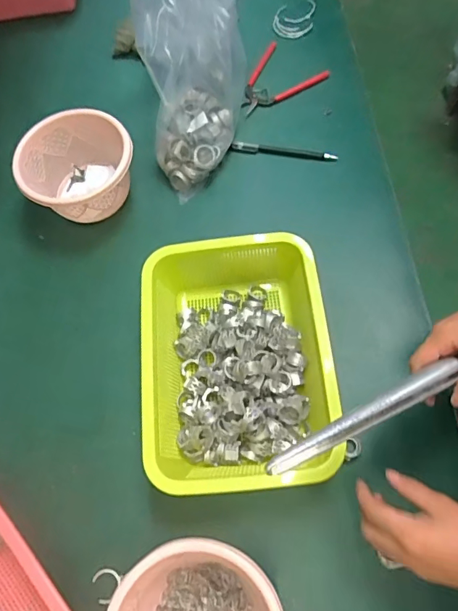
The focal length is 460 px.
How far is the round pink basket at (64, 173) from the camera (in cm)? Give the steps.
Opposite edges: (11, 163), (131, 163)
Physical size across the view ≈ 16.1 cm
Size in the image = 131 − 11 = 120 px
Depth = focal length × physical size ÷ size in the image = 460 × 16.1 ÷ 120 = 61.7 cm
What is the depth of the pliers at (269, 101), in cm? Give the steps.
Opposite edges: (245, 115), (330, 73)
Physical size across the view ≈ 14.6 cm
Size in the image = √((330 − 245)² + (115 − 73)²) = 95 px
Depth = focal length × physical size ÷ size in the image = 460 × 14.6 ÷ 95 = 70.7 cm
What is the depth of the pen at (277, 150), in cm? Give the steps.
Opposite edges: (230, 146), (337, 159)
Physical size across the view ≈ 15.7 cm
Size in the image = √((337 − 230)² + (159 − 146)²) = 108 px
Depth = focal length × physical size ÷ size in the image = 460 × 15.7 ÷ 108 = 66.9 cm
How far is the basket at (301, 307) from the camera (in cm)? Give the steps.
Opposite edges: (242, 235), (242, 491)
Physical size across the view ≈ 28.3 cm
Size in the image = 491 − 235 = 256 px
Depth = focal length × physical size ÷ size in the image = 460 × 28.3 ÷ 256 = 50.9 cm
